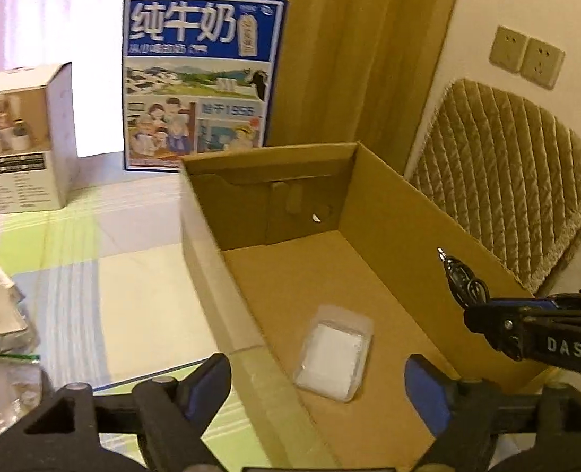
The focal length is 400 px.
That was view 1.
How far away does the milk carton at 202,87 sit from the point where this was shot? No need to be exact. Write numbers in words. Twenty inches
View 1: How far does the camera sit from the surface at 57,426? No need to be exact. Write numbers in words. Three inches
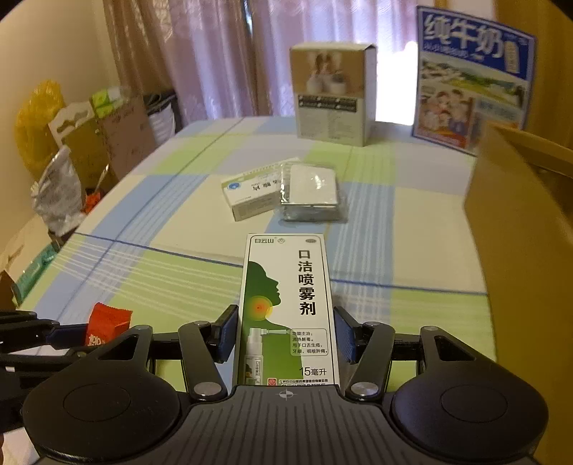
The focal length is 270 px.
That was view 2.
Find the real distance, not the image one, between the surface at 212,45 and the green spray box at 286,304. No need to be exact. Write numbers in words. Fifty inches
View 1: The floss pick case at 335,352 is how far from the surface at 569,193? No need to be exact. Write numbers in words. Nineteen inches
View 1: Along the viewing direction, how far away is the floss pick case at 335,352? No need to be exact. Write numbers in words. Fourteen inches
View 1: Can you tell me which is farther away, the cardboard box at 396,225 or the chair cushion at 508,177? The chair cushion
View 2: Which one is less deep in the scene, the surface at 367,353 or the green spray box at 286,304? The surface at 367,353
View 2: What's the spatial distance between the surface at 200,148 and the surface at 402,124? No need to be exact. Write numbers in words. Sixteen inches
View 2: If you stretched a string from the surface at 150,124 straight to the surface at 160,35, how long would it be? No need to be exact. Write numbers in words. Twenty inches
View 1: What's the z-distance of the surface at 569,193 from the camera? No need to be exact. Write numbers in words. Twenty-one inches
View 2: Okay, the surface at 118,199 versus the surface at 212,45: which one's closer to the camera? The surface at 118,199
